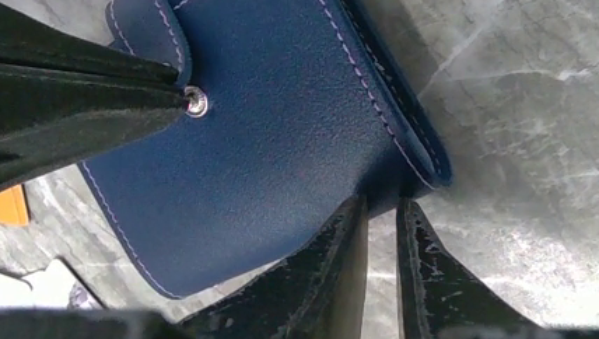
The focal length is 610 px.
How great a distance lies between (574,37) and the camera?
0.12 metres

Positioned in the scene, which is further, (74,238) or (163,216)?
(74,238)

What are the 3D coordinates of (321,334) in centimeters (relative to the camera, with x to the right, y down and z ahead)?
(0.3, 2.0, 7.5)

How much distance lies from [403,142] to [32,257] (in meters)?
0.18

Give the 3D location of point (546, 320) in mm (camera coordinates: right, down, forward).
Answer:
(65, 40, 151)

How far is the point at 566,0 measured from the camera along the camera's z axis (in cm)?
12.3

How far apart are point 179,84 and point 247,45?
0.066 feet

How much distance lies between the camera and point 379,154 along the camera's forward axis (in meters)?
0.14

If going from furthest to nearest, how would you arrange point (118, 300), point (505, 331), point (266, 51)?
1. point (118, 300)
2. point (266, 51)
3. point (505, 331)

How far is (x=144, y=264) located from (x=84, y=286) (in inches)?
2.58

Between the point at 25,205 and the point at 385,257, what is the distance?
0.490ft

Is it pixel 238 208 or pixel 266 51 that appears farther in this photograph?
pixel 238 208

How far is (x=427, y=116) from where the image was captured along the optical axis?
0.15 meters

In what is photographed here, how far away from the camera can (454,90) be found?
14.4 centimetres

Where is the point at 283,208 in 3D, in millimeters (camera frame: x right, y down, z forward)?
(-3, 10, 162)

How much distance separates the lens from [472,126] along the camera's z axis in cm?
14.5

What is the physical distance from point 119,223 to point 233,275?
0.04 m

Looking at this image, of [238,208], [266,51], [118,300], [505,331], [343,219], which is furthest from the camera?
[118,300]

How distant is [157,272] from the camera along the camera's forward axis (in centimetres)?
19.4

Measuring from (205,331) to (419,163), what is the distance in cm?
7.6

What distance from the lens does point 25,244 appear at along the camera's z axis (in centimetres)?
26.1

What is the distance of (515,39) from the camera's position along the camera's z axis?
0.433ft

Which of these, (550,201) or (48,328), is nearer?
(48,328)
